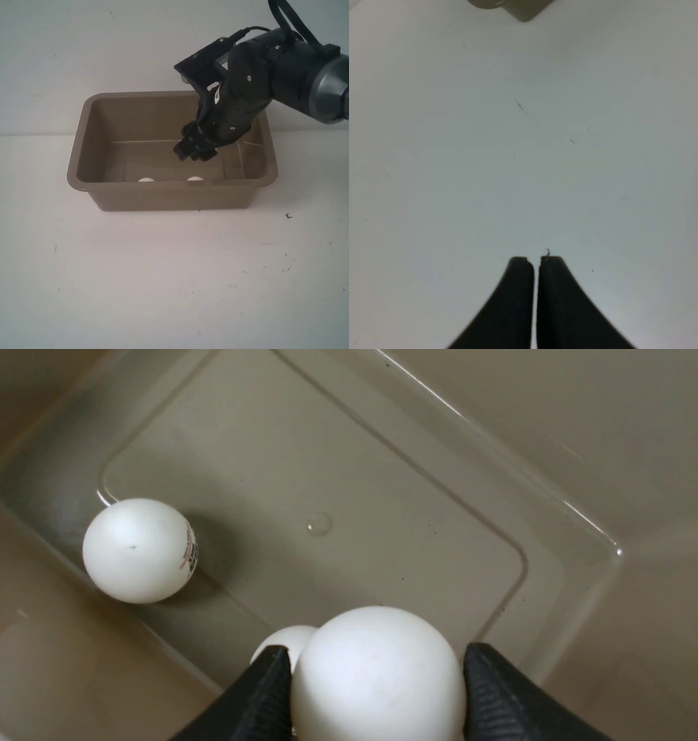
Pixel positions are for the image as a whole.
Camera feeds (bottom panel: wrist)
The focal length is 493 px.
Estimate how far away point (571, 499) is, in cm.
23.2
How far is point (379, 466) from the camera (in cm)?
22.5
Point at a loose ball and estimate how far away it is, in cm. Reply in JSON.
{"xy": [139, 551], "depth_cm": 17.8}
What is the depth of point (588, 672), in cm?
20.4
